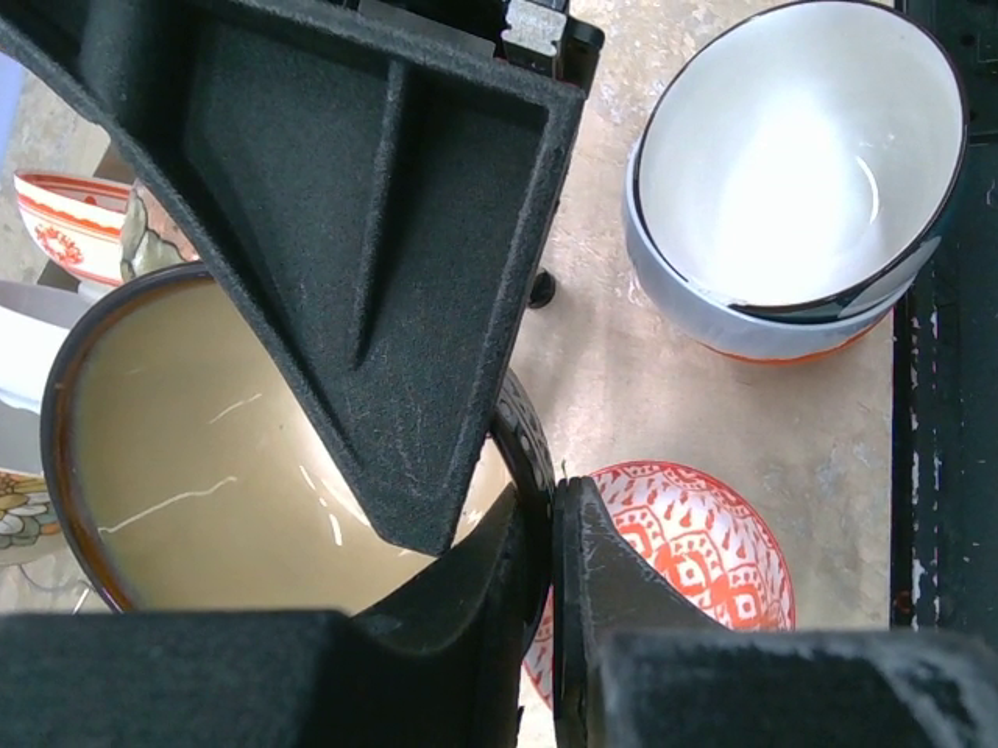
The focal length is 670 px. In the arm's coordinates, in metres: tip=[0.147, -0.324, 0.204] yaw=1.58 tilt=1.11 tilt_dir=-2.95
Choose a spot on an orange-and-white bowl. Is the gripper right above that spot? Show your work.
Orange-and-white bowl: pixel (72, 206)
Spot straight below the gripper: (555, 493)
Gap right in the picture ≈ -0.266 m
Gap up in the picture ≈ 0.141 m
Picture right, in the arm's axes = (cos(yaw), sin(yaw)) = (cos(1.58), sin(1.58)) = (-0.009, 1.000)
Picture up, in the arm's axes = (-sin(yaw), cos(yaw)) = (-1.000, -0.009)
Move = gap right · picture right + gap up · picture up = -0.266 · (-0.009, 1.000) + 0.141 · (-1.000, -0.009) = (-0.139, -0.267) m
Goal = tip + move = (0.147, -0.324) + (-0.139, -0.267) = (0.008, -0.591) m
Length of the move = √((-0.139)² + (-0.267)²) = 0.301 m
Lined up (within 0.02 m)? 0.301 ≥ 0.02, so no
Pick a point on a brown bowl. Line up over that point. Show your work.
Brown bowl: pixel (209, 515)
Spot straight below the gripper: (555, 493)
Gap right in the picture ≈ -0.081 m
Gap up in the picture ≈ -0.004 m
Picture right, in the arm's axes = (cos(yaw), sin(yaw)) = (cos(1.58), sin(1.58)) = (-0.009, 1.000)
Picture up, in the arm's axes = (-sin(yaw), cos(yaw)) = (-1.000, -0.009)
Move = gap right · picture right + gap up · picture up = -0.081 · (-0.009, 1.000) + (-0.004) · (-1.000, -0.009) = (0.005, -0.081) m
Goal = tip + move = (0.147, -0.324) + (0.005, -0.081) = (0.152, -0.405) m
Length of the move = √(0.005² + (-0.081)²) = 0.081 m
Lined up already (within 0.02 m)? 0.081 ≥ 0.02, so no
